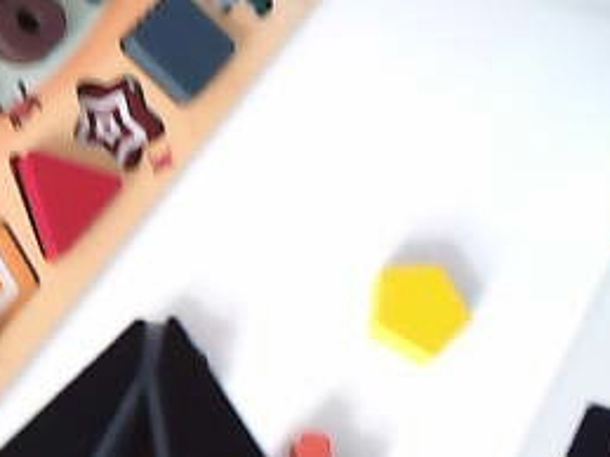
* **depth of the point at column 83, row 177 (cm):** 36
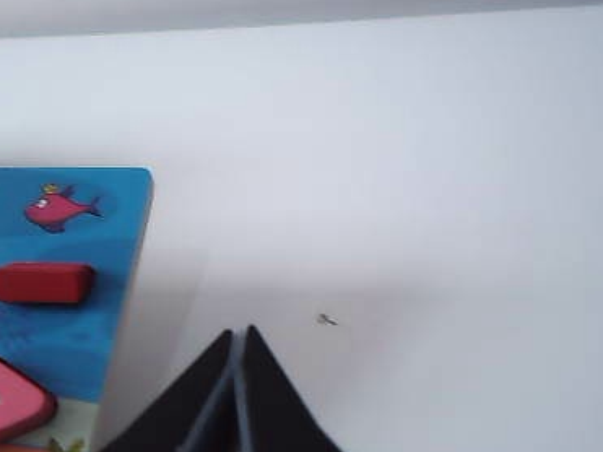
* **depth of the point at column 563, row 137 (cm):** 37
